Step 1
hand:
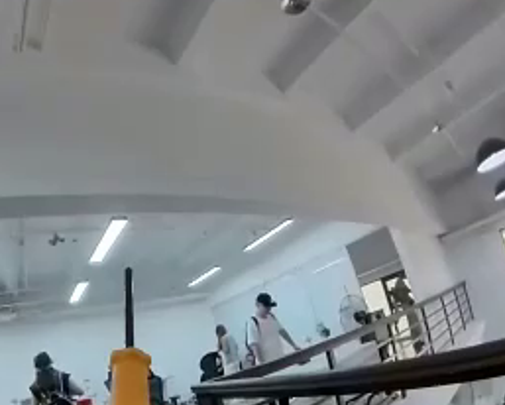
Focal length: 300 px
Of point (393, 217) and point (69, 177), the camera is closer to point (69, 177).
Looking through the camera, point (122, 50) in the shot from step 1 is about 240 centimeters away.
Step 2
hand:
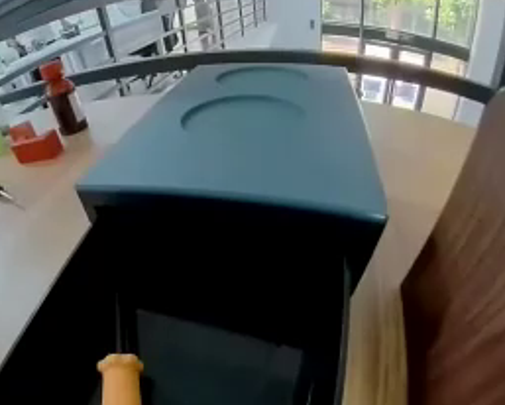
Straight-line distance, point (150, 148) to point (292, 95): 12 centimeters.
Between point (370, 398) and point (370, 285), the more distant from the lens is point (370, 285).
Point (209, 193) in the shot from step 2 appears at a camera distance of 14 centimeters.
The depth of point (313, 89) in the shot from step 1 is 400 centimeters.
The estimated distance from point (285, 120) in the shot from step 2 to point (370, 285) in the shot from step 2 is 11 centimeters.
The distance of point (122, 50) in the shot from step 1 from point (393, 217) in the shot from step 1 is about 385 centimeters.
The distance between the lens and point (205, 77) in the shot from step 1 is 297 centimeters.
